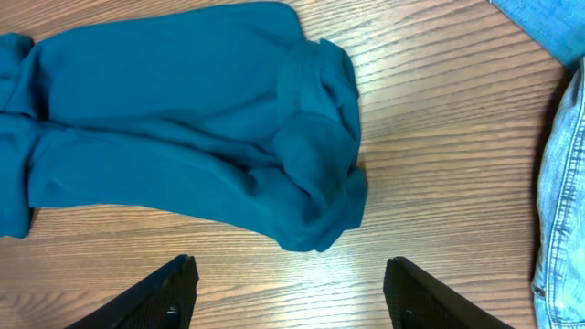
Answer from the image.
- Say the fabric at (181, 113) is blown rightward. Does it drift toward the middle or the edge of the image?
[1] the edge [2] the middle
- [2]
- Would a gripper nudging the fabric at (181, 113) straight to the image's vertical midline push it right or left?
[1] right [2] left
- [1]
